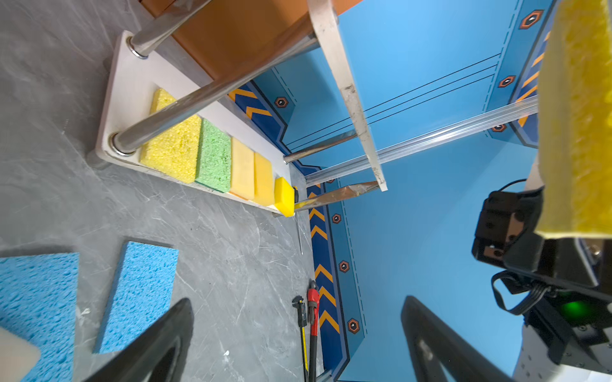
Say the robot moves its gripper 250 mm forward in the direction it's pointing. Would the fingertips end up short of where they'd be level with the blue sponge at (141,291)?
nope
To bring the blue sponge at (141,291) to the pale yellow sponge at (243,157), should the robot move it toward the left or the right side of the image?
right
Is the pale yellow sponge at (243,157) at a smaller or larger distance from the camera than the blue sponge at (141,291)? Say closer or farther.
farther
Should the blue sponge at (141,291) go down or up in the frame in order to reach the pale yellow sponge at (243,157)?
up
